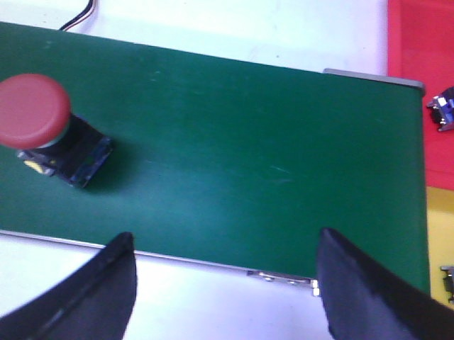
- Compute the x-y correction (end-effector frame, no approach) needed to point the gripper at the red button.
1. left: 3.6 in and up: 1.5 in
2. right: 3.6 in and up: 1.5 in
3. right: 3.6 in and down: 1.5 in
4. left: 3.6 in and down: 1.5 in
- 1
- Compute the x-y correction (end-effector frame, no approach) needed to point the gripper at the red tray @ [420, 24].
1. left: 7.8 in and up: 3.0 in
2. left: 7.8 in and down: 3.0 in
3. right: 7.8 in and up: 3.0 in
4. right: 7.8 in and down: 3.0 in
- 3
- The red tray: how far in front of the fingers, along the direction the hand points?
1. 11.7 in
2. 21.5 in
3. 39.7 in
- 1
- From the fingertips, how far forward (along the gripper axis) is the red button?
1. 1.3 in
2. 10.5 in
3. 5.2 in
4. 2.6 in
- 4
